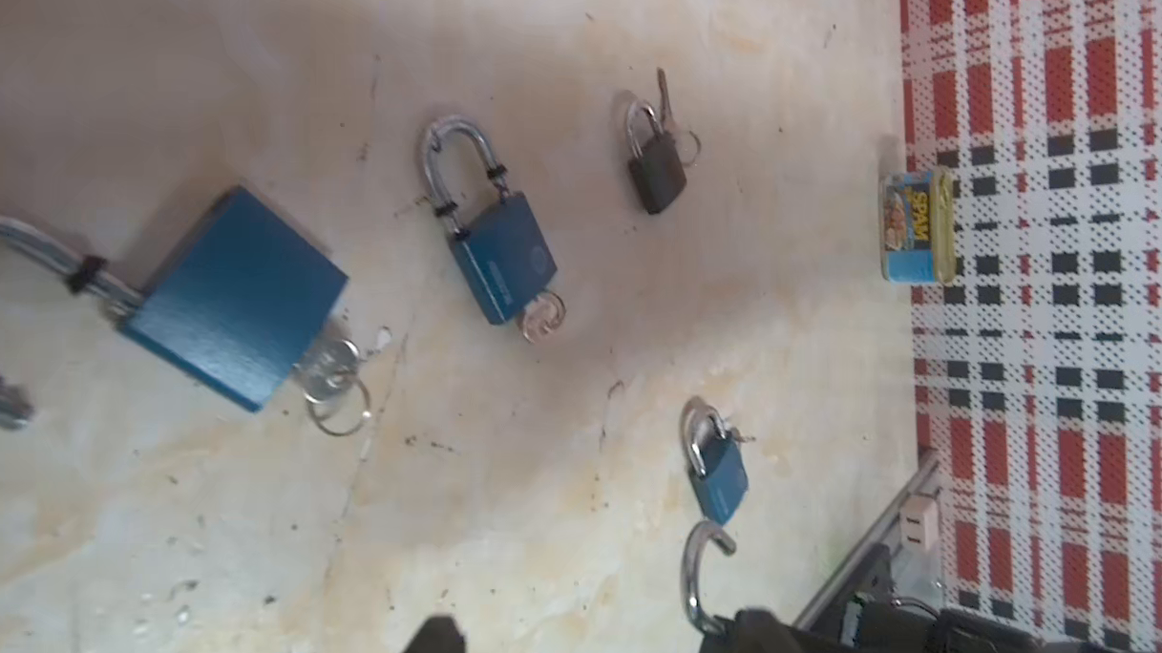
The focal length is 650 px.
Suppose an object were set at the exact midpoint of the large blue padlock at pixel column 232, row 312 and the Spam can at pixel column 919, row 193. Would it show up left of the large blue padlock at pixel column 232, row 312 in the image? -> no
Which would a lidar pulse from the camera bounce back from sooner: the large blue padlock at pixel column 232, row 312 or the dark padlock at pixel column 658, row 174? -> the large blue padlock
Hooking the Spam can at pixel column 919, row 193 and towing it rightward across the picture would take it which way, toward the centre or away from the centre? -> away from the centre
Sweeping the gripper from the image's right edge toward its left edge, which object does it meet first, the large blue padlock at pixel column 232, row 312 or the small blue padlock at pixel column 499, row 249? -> the small blue padlock
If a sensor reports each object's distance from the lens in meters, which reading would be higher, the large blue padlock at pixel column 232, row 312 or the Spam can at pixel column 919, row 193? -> the Spam can
